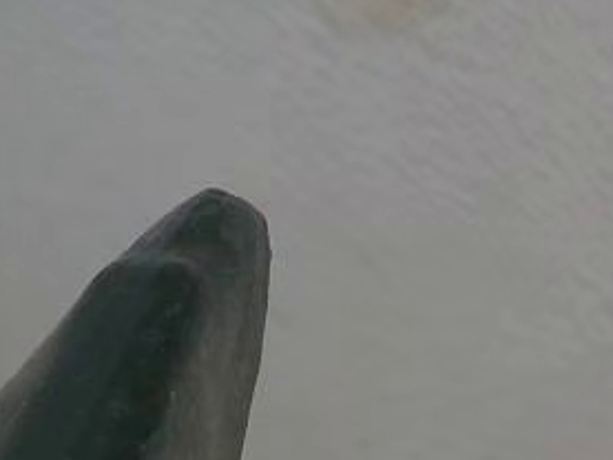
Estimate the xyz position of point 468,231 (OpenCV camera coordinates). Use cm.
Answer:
(3.9, 0.0, 21.6)

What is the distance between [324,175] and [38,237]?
4.34 inches

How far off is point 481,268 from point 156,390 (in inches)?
6.41

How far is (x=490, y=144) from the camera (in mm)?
201

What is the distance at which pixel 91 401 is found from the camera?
65 mm

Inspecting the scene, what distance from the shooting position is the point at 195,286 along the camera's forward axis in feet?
0.25

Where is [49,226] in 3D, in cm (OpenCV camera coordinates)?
(-7.8, -0.1, 28.7)

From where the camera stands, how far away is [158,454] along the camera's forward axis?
2.52 inches

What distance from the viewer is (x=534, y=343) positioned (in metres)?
0.22

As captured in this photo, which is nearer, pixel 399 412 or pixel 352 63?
pixel 352 63

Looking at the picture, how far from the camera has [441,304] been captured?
0.23 meters

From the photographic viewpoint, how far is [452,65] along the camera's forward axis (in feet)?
0.64

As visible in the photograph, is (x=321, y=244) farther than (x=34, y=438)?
Yes

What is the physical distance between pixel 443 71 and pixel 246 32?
5.0 cm

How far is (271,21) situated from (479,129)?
0.06 m

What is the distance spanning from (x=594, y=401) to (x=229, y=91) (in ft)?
0.40

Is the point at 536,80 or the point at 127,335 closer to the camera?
the point at 127,335

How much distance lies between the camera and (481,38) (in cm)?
19.0

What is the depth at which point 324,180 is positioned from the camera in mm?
229

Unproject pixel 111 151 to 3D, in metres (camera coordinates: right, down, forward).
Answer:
(-0.054, -0.022, 0.258)

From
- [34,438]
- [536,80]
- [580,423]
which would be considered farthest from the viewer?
[580,423]

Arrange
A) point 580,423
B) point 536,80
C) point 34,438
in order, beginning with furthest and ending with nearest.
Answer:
1. point 580,423
2. point 536,80
3. point 34,438
